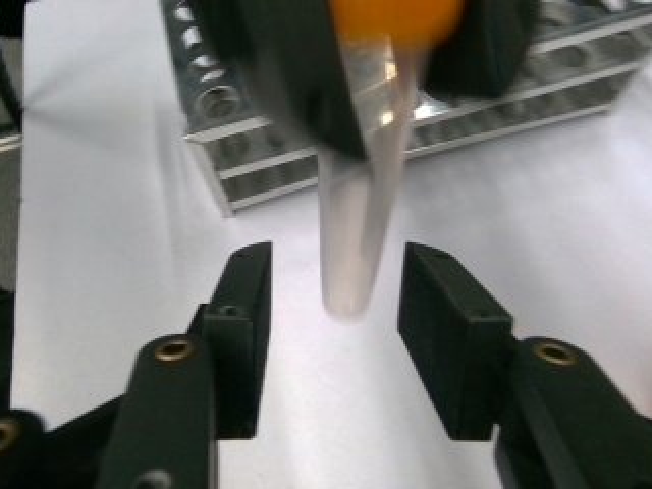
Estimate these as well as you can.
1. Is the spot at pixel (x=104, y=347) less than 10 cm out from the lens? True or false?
False.
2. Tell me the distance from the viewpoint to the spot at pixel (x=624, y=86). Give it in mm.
261 mm or so.
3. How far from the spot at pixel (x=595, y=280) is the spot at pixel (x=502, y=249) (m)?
It's about 0.046 m.
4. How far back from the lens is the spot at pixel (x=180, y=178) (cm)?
It's about 27.1 cm away.
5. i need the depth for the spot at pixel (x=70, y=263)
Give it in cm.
24.6 cm.
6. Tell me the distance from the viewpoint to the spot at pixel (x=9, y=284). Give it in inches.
Its depth is about 38.5 in.
